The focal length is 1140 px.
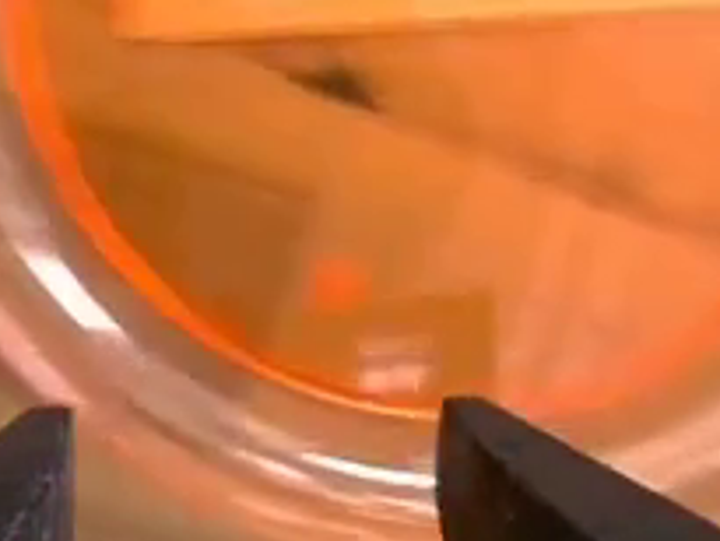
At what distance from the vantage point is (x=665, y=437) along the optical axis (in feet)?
0.550

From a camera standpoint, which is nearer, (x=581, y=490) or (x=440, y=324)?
(x=581, y=490)

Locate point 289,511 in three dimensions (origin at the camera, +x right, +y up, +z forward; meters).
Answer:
(-0.010, -0.033, 0.156)

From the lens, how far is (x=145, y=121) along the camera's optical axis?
0.148 metres

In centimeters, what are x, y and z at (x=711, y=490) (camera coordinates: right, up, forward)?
(4.7, -3.0, 16.8)

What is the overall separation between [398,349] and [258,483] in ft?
0.086

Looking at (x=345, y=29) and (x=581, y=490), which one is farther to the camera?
(x=345, y=29)

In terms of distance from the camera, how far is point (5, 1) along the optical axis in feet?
0.468

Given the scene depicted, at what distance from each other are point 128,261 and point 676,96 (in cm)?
7.9

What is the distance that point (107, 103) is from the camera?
14.7cm

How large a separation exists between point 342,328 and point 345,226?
0.014 m

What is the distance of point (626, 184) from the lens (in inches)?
6.50

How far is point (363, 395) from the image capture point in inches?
6.21

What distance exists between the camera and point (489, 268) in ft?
0.528

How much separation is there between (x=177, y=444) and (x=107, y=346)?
0.64 inches

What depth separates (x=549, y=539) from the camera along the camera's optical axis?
0.084 meters

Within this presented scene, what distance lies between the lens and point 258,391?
15.4 cm

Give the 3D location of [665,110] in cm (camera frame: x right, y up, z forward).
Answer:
(4.1, 2.2, 16.6)

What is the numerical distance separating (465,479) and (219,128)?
6.8cm

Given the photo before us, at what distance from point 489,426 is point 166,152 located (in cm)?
6.6
